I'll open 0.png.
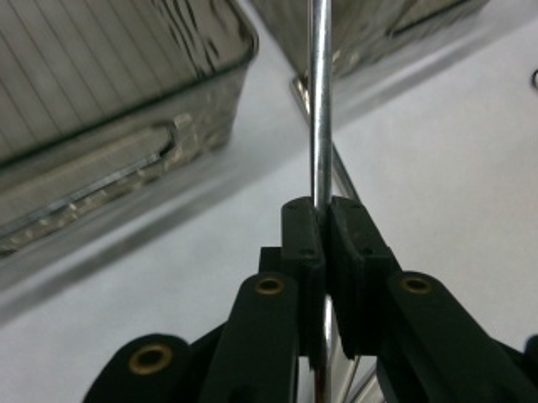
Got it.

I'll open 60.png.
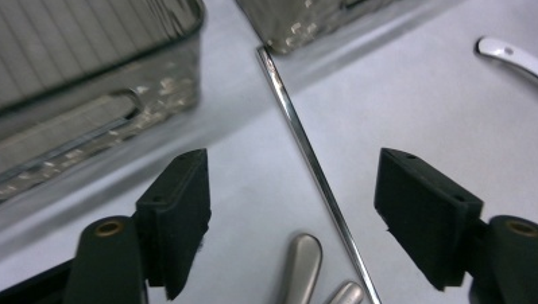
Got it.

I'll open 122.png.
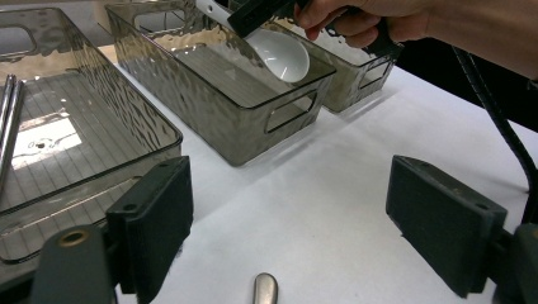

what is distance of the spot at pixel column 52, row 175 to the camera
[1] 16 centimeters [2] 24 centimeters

2

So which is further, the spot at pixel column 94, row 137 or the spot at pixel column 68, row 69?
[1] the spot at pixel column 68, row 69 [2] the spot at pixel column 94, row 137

1

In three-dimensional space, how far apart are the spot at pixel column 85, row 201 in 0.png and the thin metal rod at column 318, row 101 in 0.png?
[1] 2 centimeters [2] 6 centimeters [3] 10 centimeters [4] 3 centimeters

3

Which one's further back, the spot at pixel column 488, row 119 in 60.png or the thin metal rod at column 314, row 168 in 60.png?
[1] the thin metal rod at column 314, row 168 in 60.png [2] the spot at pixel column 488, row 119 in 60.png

2

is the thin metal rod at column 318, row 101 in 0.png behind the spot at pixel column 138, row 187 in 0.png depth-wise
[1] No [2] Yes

1

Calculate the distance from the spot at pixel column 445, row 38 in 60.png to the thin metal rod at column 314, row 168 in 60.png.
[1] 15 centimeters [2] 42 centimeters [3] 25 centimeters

1

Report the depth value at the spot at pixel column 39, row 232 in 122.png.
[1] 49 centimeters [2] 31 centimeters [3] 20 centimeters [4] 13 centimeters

3

